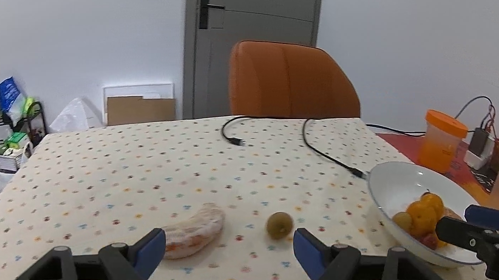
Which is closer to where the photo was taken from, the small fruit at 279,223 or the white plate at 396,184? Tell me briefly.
The small fruit is the nearer one.
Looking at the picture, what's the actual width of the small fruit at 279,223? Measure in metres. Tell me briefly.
It measures about 0.027 m.
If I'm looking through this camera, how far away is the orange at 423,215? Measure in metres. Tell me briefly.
Approximately 0.237 m.
